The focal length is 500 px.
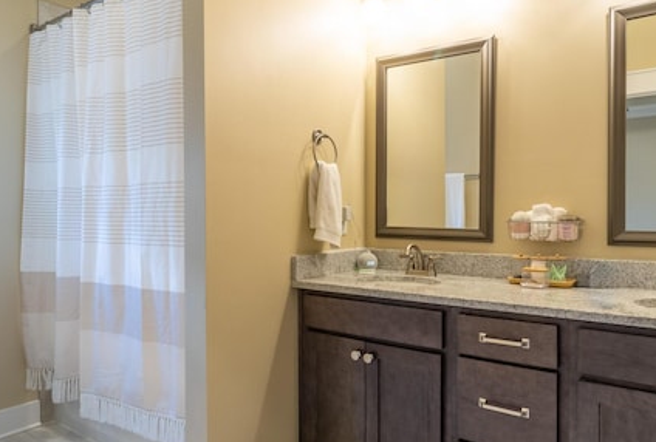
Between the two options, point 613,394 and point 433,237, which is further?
point 433,237

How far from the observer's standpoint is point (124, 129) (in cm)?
211

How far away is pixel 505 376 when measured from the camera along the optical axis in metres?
1.50

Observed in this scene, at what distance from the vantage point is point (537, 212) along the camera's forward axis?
190 centimetres

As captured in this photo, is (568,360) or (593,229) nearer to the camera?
(568,360)

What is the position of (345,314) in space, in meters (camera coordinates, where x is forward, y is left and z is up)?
(1.88, -0.07, -0.36)

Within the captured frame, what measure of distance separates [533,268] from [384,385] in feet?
2.35

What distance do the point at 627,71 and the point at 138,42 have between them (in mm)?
1851

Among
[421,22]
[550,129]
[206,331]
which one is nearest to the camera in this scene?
[206,331]

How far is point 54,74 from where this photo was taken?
2540 mm

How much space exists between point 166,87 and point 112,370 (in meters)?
1.19

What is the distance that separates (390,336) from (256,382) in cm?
53

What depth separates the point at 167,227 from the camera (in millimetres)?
1924

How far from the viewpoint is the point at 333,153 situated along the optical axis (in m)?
2.25

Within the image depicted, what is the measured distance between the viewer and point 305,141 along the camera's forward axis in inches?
81.8

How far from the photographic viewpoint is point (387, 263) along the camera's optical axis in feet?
7.76

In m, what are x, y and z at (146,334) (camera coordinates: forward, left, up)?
(2.00, 0.72, -0.45)

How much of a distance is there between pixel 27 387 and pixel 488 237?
96.5 inches

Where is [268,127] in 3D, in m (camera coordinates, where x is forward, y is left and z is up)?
(1.90, 0.22, 0.35)

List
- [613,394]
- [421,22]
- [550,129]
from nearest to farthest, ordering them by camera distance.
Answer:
[613,394]
[550,129]
[421,22]

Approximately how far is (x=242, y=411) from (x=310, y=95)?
1.27 metres

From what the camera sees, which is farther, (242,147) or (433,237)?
(433,237)

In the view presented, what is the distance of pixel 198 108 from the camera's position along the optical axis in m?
1.68
